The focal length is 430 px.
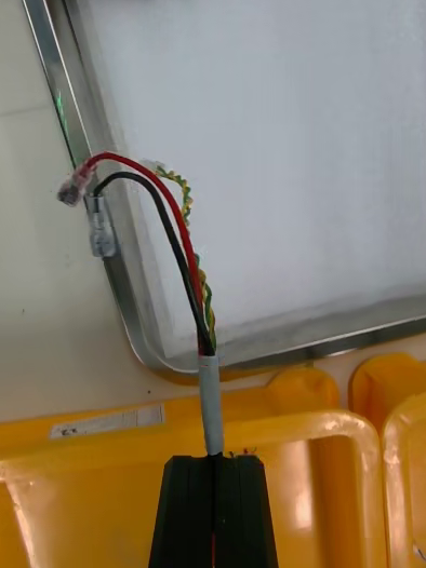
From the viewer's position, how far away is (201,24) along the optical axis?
0.232 metres

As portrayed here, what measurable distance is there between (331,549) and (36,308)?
0.280 m

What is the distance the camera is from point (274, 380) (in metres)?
0.290

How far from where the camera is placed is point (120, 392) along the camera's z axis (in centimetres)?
29.8

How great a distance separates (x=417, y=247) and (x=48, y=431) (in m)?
0.261

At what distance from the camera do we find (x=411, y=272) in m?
0.276

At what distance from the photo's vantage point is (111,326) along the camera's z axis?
286 mm

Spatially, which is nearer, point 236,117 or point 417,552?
point 236,117

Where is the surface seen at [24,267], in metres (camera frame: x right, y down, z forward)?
(-0.121, -0.011, 0.274)

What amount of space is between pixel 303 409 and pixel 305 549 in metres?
0.163

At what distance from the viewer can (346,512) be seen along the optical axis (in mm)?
268

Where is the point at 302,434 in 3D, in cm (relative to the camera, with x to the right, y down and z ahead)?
(4.8, 8.0, 23.1)

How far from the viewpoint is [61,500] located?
1.036ft

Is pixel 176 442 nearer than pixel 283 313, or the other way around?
pixel 176 442

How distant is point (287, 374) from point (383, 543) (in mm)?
109

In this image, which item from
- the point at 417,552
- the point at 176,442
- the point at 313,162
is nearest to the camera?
the point at 176,442

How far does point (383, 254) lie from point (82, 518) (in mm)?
284

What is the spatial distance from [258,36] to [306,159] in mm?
75

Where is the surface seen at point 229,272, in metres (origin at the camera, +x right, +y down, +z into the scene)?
(0.011, -0.007, 0.272)

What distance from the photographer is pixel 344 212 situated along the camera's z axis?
0.263 meters

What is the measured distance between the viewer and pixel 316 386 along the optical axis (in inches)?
11.05

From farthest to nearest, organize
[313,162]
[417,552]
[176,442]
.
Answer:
[417,552] → [313,162] → [176,442]

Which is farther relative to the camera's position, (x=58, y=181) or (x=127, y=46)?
(x=58, y=181)
